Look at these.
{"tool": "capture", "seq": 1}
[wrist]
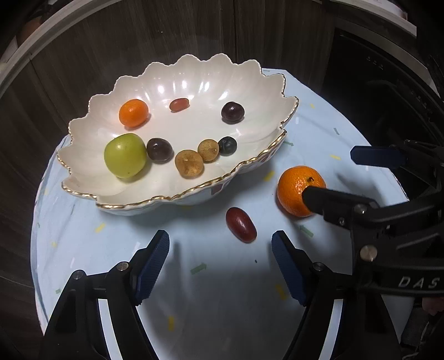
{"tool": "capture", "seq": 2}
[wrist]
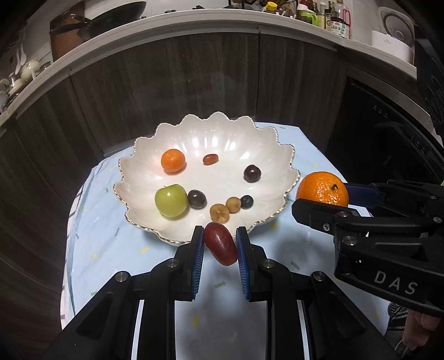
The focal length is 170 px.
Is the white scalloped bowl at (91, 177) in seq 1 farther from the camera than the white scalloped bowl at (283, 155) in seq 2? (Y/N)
N
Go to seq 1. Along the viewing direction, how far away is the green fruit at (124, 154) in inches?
5.7 in
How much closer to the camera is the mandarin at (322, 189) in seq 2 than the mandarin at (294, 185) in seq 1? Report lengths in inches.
0.9 in
